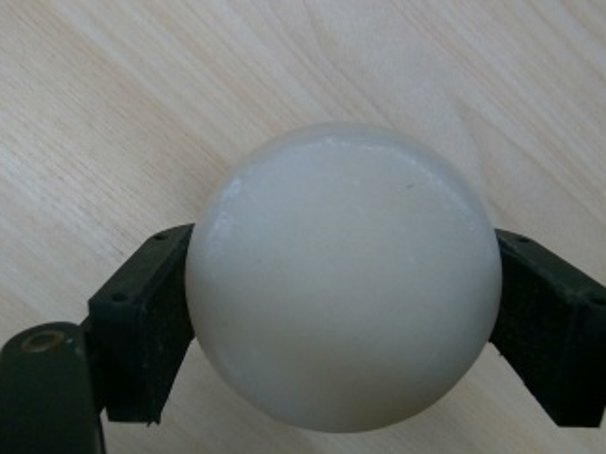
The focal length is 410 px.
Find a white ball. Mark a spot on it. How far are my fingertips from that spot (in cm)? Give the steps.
Where the fingertips would meet: pixel (331, 250), depth ≈ 11.2 cm
White ball: pixel (341, 275), depth ≈ 7.6 cm
Forward = object depth − fingertip depth = 7.6 − 11.2 = -3.6 cm
Right of the fingertips ≈ -0.1 cm
Down from the fingertips ≈ 0.2 cm
Straight-line distance = √(forward² + right² + down²) = √((-3.6)² + (-0.1)² + 0.2²) = 3.6 cm
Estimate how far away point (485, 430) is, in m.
0.16
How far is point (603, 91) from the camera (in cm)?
14.6
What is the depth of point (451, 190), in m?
0.08
